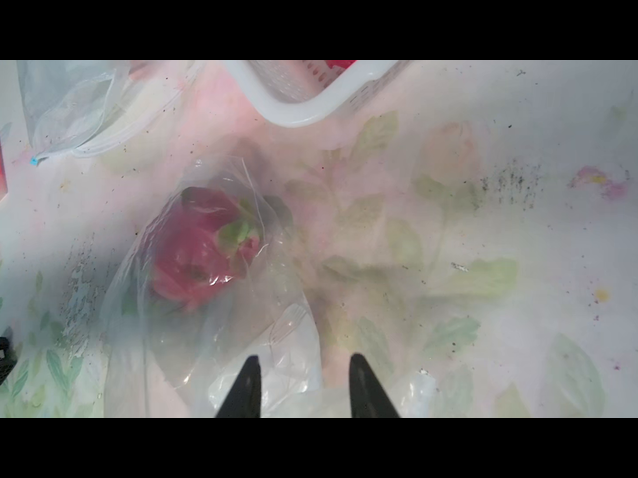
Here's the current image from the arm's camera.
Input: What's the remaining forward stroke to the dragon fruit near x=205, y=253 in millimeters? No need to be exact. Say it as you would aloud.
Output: one hundred forty-one millimetres
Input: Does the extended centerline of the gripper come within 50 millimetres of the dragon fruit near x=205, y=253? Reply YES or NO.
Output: NO
